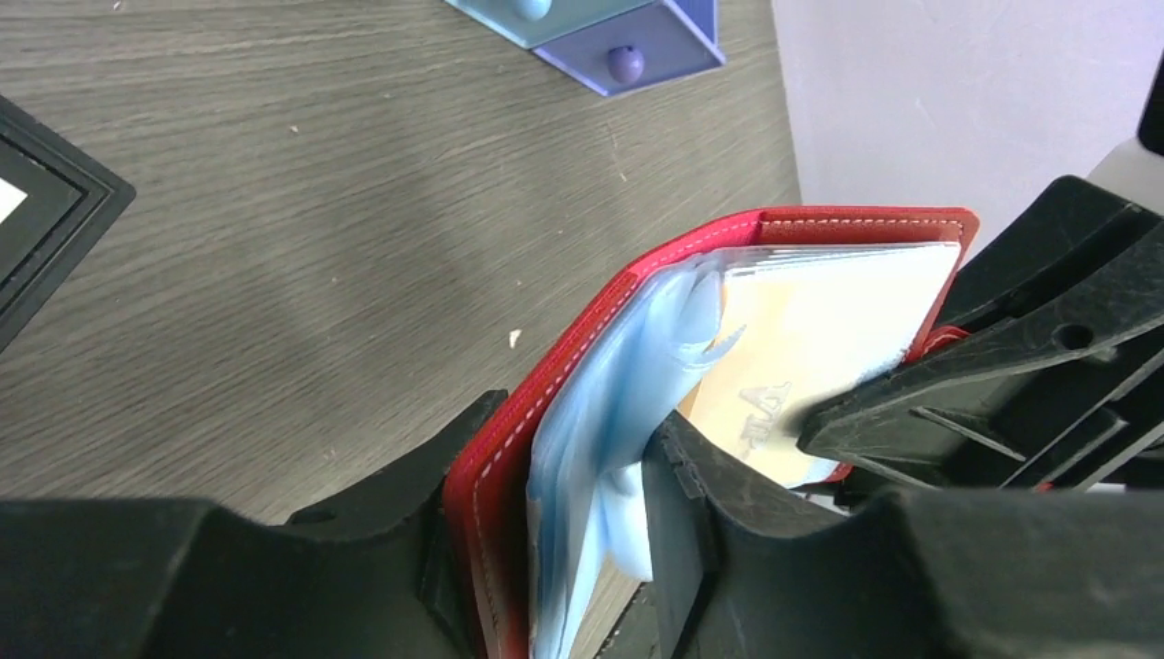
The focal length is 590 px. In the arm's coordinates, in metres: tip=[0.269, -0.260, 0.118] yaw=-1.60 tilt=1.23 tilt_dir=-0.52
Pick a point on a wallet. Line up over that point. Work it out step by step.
Wallet: pixel (482, 494)
Going straight down, the gripper lands at: (336, 401)
Gap right in the picture: about -0.056 m, after correcting for the viewing angle (in raw pixels, the point is right of the landing spot)
Gap up in the picture: about -0.013 m
Picture right, in the arm's axes = (cos(yaw), sin(yaw)) = (cos(-1.60), sin(-1.60)) = (-0.029, -1.000)
Picture up, in the arm's axes = (-sin(yaw), cos(yaw)) = (1.000, -0.029)
Move = gap right * picture right + gap up * picture up = -0.056 * (-0.029, -1.000) + (-0.013) * (1.000, -0.029) = (-0.011, 0.056) m
Goal = tip + move = (0.269, -0.260) + (-0.011, 0.056) = (0.258, -0.204) m
Length of the move = sqrt((-0.011)^2 + 0.056^2) = 0.057 m
Lined up already (within 0.02 m)? 0.057 >= 0.02, so no
